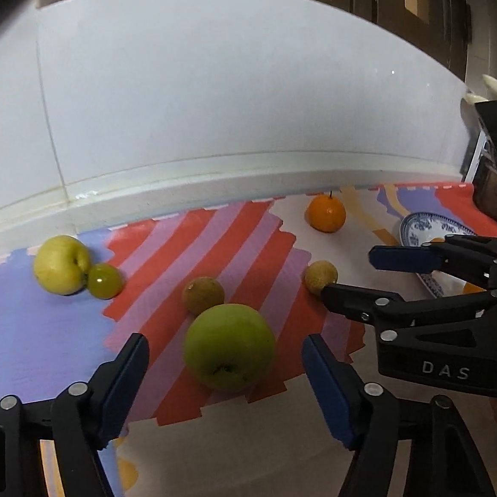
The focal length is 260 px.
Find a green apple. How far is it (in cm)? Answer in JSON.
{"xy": [229, 345], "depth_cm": 11.9}
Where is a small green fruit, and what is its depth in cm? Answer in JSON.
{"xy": [105, 282], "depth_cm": 18.1}
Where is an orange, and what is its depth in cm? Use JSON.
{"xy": [326, 214], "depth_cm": 24.1}
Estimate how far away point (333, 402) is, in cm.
7.3
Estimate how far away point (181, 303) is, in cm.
19.1
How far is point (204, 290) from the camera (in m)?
0.173
